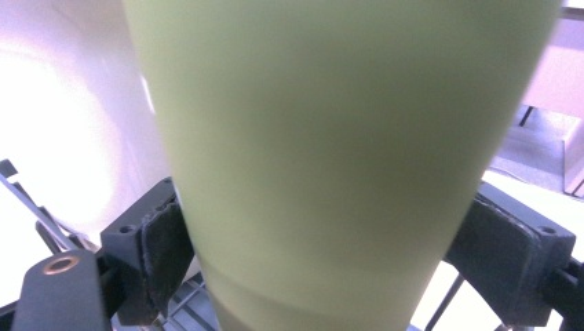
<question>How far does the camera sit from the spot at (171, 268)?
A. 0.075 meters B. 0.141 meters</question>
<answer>A</answer>
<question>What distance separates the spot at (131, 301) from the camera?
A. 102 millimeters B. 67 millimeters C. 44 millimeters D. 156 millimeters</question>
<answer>B</answer>
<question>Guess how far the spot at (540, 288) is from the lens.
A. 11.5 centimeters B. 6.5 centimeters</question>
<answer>B</answer>
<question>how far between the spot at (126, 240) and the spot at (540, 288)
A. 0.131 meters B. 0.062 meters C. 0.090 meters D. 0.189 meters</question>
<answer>C</answer>
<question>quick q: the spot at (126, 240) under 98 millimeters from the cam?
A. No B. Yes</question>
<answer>B</answer>
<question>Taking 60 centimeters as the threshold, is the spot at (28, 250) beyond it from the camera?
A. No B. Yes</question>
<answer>A</answer>
